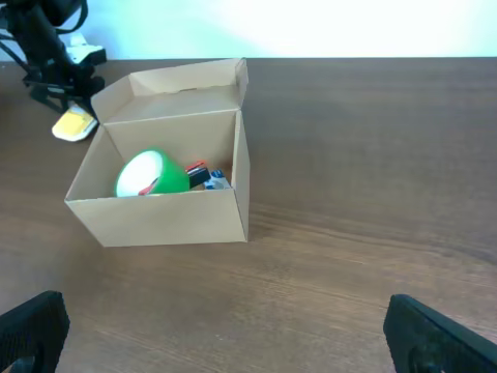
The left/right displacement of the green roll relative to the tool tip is 10 cm left.
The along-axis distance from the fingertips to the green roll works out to 32 cm.
